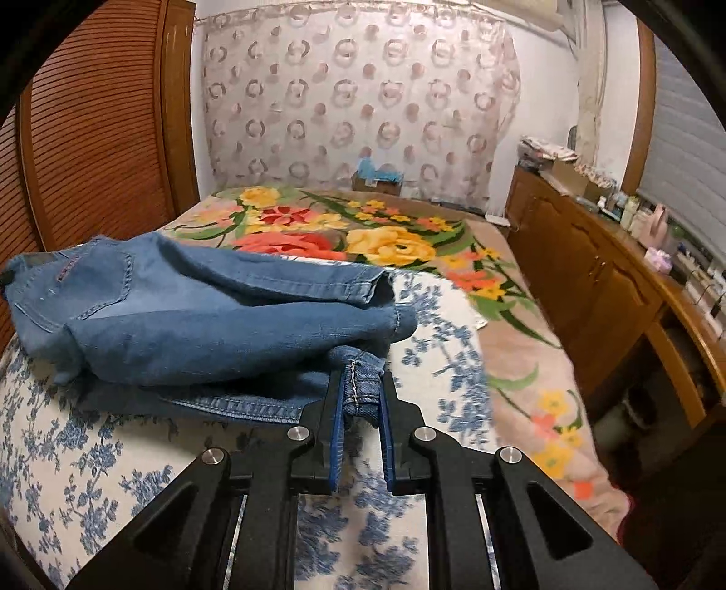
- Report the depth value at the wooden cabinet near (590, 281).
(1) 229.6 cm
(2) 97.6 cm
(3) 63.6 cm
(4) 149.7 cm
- 2
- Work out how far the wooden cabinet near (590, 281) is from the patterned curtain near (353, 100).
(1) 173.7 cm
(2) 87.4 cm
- 1
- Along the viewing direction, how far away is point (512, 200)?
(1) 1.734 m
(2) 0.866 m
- 1
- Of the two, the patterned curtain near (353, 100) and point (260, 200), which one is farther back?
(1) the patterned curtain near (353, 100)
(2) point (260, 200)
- 1
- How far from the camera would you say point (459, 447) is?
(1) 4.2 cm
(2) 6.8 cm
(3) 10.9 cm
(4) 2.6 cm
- 2
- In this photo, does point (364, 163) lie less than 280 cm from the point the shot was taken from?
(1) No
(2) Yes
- 2
